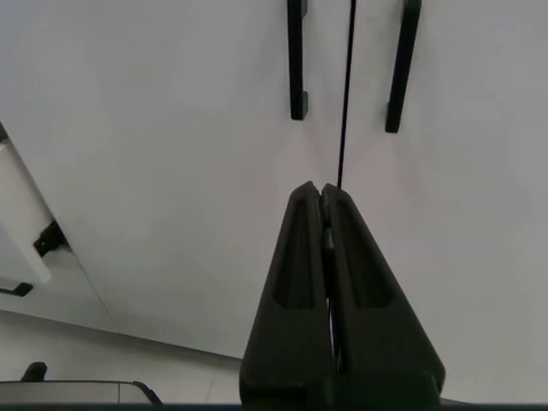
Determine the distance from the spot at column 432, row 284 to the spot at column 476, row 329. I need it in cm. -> distance from the spot at column 432, row 284 to the spot at column 476, row 329 is roughly 9.7 centimeters
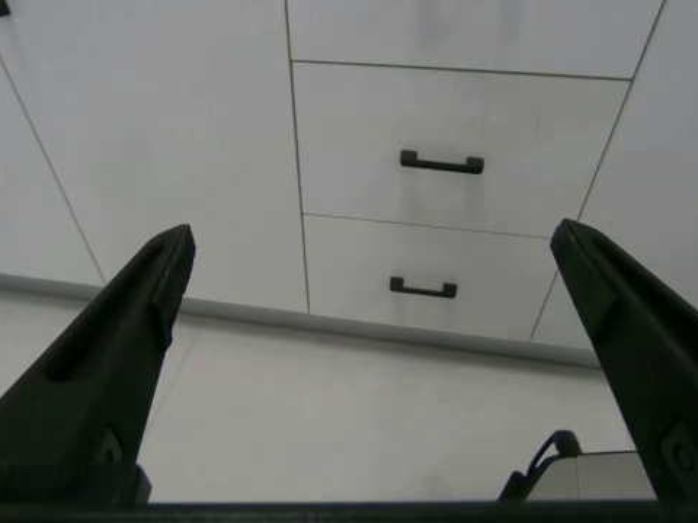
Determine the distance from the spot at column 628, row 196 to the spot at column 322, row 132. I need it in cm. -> distance from the spot at column 628, row 196 to the spot at column 322, row 132 is roughly 38.9 centimeters
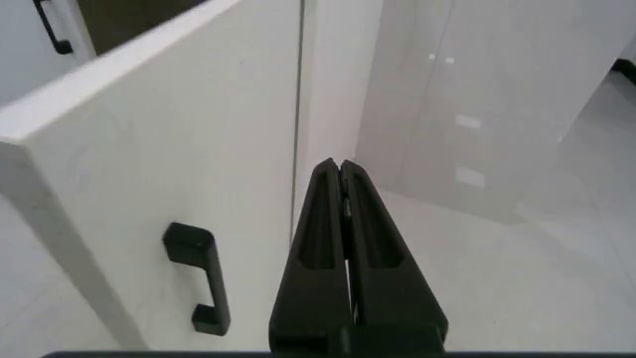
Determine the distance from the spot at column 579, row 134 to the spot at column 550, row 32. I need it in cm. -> distance from the spot at column 579, row 134 to the spot at column 550, row 32 is roughly 88.8 centimeters
